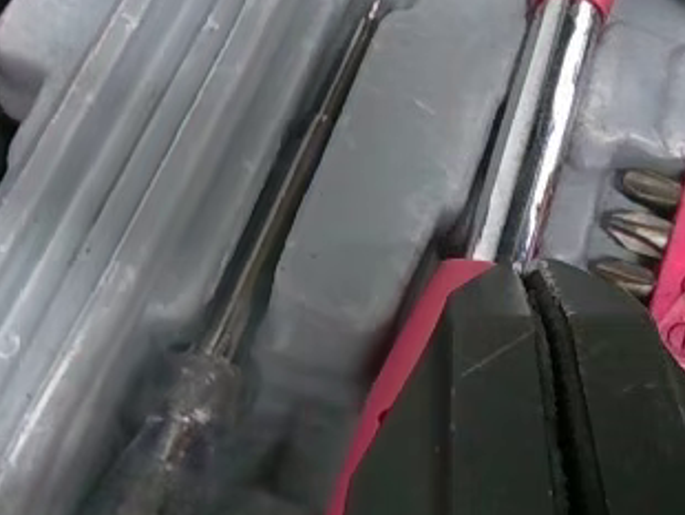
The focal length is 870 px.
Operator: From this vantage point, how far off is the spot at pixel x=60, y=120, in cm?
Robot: 11.6 cm.
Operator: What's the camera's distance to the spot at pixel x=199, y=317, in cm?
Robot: 11.0 cm.
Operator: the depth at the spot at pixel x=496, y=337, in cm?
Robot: 7.6 cm.
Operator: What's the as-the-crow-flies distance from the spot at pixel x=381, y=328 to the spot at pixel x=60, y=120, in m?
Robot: 0.049 m.
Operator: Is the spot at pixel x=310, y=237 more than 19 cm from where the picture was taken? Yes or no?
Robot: No.
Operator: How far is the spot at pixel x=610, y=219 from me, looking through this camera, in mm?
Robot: 123 mm.
